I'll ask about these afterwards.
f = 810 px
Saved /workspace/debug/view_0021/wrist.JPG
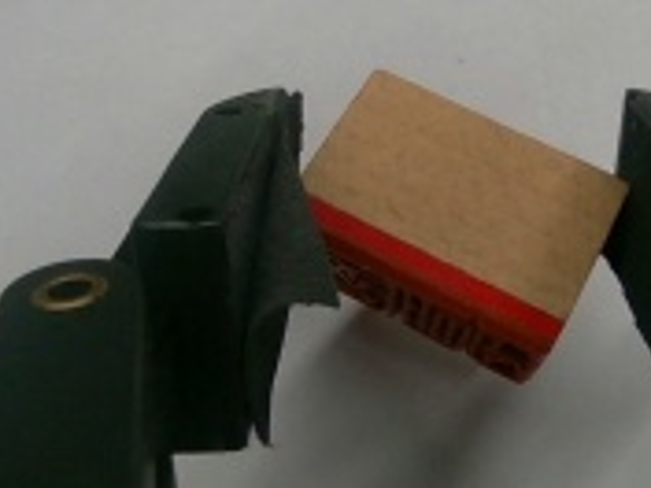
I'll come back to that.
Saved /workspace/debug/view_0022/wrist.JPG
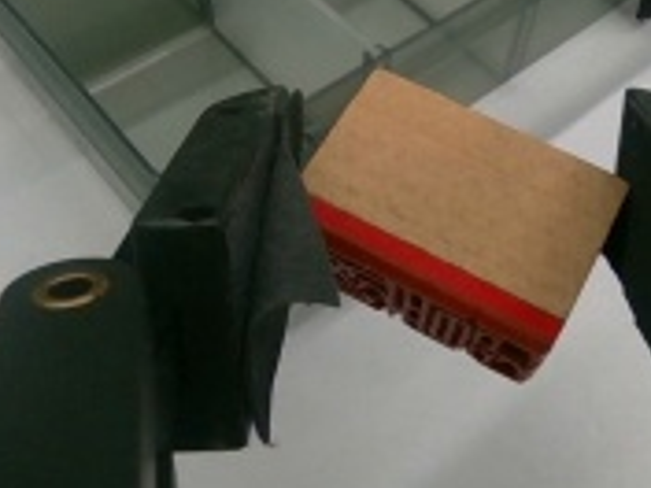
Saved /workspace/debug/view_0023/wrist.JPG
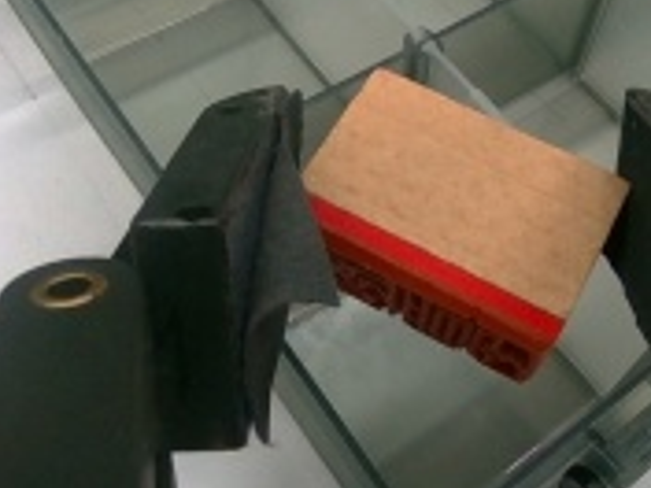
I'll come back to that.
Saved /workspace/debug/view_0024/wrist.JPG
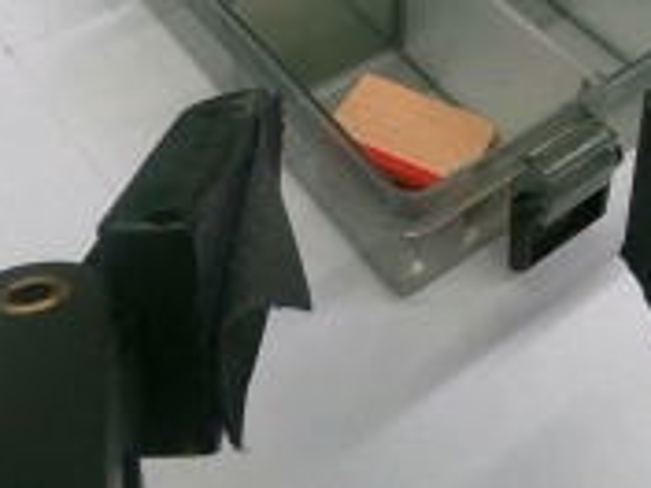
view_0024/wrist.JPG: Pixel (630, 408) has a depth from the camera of 16.3 centimeters.
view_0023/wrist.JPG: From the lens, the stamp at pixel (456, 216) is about 9.6 centimeters away.
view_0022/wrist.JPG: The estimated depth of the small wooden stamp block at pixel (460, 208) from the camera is 9.9 centimeters.
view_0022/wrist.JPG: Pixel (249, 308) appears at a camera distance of 8.5 centimeters.
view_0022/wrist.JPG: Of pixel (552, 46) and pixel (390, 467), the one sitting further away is pixel (552, 46).
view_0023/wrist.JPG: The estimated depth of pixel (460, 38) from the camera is 13.7 centimeters.
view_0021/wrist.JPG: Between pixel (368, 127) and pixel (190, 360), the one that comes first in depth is pixel (190, 360).
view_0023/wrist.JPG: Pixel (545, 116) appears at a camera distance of 17.4 centimeters.
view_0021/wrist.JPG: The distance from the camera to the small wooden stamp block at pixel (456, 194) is 9.8 centimeters.
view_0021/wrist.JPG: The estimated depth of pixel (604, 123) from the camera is 14.0 centimeters.
